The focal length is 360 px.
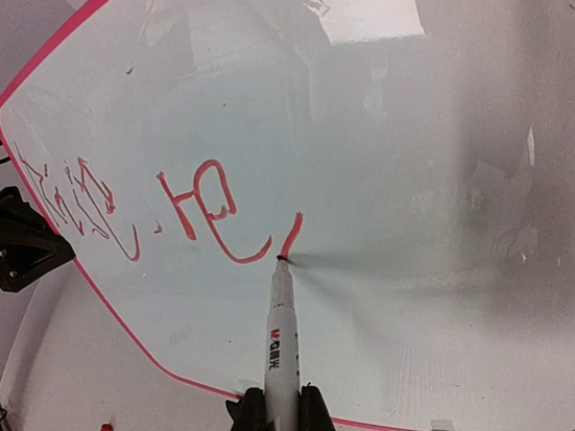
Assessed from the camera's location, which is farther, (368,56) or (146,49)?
(146,49)

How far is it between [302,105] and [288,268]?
0.067m

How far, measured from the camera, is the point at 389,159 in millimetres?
103

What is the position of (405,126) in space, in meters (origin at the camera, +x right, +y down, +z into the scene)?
(0.033, -0.025, 0.096)

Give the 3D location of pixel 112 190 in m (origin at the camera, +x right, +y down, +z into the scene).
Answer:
(-0.090, -0.013, 0.169)

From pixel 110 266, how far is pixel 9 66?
0.568 meters

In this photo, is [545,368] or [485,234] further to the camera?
[545,368]

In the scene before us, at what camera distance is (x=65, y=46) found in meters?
0.124

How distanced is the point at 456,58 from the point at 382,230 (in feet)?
0.202

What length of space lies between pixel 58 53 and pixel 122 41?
0.045 metres

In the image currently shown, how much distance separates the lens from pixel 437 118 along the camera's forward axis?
90 millimetres

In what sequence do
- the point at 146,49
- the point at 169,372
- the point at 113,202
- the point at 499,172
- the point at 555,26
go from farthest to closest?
the point at 169,372 → the point at 113,202 → the point at 146,49 → the point at 499,172 → the point at 555,26

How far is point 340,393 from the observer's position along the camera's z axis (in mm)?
201

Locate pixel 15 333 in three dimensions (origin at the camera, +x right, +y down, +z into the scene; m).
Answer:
(-0.545, 0.235, 0.551)

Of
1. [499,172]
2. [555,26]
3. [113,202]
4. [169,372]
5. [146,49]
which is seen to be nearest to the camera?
[555,26]

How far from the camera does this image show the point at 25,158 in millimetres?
193

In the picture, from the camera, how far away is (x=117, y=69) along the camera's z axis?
0.121 m

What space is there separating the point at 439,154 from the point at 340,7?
0.161 feet

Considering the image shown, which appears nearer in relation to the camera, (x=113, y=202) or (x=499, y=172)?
(x=499, y=172)

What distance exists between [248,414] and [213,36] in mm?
106

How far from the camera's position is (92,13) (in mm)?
109

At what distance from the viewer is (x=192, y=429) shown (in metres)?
0.297

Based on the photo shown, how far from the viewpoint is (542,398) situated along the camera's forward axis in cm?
13.5
